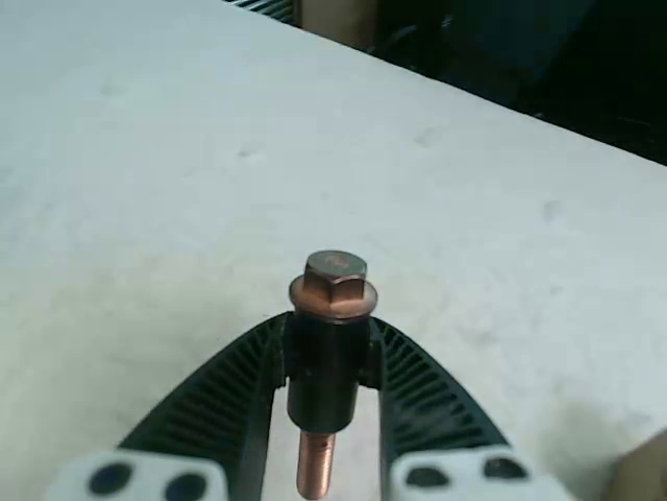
how far away is the bolt at (334,283) from the camera in this shot
No need to be exact. Answer in a sentence.
Answer: By my estimate, the bolt at (334,283) is 11 cm from the camera.
how far away is point (292,161) from the camera in this shot
No need to be exact. Answer in a sentence.
Answer: By my estimate, point (292,161) is 34 cm from the camera.
how far away is point (614,181) from the camera in this shot
No need to be exact. Answer in a sentence.
Answer: By my estimate, point (614,181) is 39 cm from the camera.
how far away is the black sleeve at (325,381) from the camera in this shot
No need to be exact. Answer in a sentence.
Answer: By my estimate, the black sleeve at (325,381) is 12 cm from the camera.
how far away is point (364,77) from the camera in this shot
No need to be exact. Answer in a sentence.
Answer: By my estimate, point (364,77) is 45 cm from the camera.
how far away is point (171,209) from the camera in this shot
No need to be exact. Answer in a sentence.
Answer: By my estimate, point (171,209) is 29 cm from the camera.
Check which of point (351,234) and point (509,400) is farther from the camera. Answer in a sentence.
Answer: Between point (351,234) and point (509,400), the greater distance from the camera belongs to point (351,234).
how about point (648,230), is it farther than 16 cm from the camera
Yes or no?
Answer: Yes.
